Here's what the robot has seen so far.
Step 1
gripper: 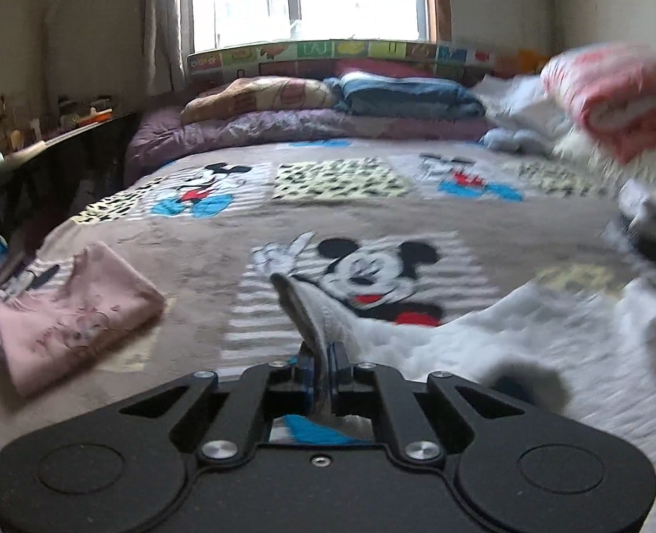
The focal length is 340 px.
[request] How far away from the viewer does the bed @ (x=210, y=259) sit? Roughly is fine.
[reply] 0.44 meters
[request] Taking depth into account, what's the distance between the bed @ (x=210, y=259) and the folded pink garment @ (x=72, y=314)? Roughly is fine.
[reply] 0.20 meters
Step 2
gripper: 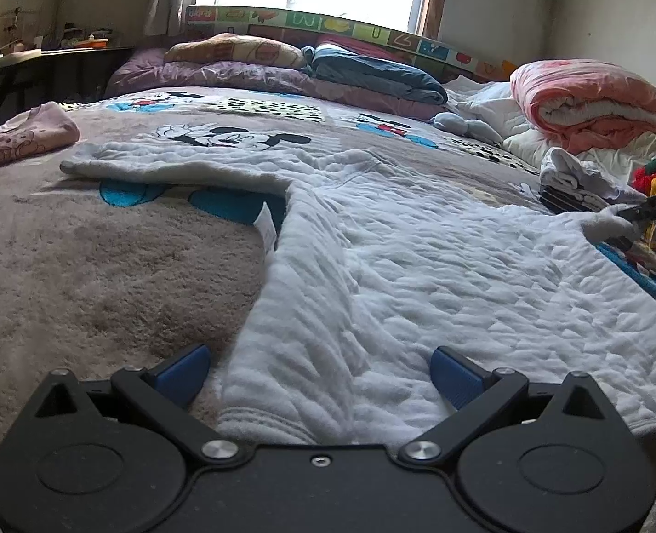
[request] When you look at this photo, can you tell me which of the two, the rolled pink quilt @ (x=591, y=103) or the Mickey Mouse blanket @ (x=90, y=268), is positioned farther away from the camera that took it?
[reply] The rolled pink quilt
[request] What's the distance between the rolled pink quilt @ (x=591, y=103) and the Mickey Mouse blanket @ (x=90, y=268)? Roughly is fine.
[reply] 1.16 meters
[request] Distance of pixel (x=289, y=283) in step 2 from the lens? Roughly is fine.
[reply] 0.12 meters
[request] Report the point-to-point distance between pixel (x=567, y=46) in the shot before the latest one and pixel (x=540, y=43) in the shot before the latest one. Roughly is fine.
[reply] 0.16 meters
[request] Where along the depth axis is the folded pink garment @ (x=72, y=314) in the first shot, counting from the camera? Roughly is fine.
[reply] 0.30 meters
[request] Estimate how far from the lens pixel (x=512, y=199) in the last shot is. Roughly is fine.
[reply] 0.45 meters
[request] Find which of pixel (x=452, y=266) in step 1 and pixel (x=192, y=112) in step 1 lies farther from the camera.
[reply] Pixel (x=192, y=112) in step 1
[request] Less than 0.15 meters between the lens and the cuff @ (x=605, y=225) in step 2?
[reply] No
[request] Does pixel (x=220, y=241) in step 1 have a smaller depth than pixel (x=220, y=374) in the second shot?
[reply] No
